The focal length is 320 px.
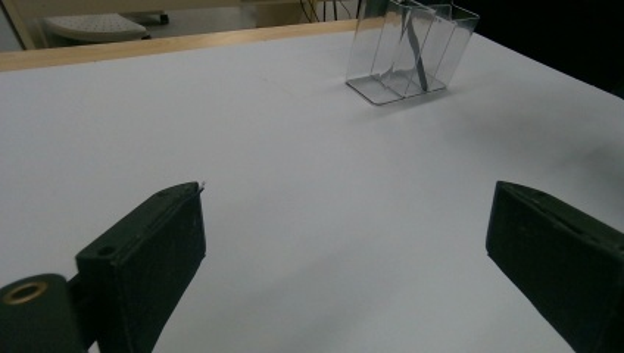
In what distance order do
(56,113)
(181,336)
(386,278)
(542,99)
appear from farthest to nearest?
(542,99) → (56,113) → (386,278) → (181,336)

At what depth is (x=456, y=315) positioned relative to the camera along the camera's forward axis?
181 millimetres

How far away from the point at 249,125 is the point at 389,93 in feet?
0.503

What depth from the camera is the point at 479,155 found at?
11.83 inches

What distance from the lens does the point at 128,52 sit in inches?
15.76

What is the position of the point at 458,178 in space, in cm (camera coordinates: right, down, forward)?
(12.6, 0.3, 27.1)

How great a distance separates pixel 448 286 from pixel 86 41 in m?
1.919

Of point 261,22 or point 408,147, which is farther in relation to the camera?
point 261,22

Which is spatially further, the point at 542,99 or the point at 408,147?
the point at 542,99

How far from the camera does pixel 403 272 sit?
0.197 meters

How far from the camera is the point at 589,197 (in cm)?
27.5

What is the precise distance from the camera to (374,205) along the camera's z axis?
0.772 ft

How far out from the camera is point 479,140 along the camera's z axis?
319 millimetres

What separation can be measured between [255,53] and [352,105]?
149mm

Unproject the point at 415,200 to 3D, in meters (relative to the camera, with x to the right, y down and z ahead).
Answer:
(0.081, 0.019, 0.244)

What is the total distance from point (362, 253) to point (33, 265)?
7.30 inches

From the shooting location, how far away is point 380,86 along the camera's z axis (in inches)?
13.08

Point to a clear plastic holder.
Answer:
(383, 55)
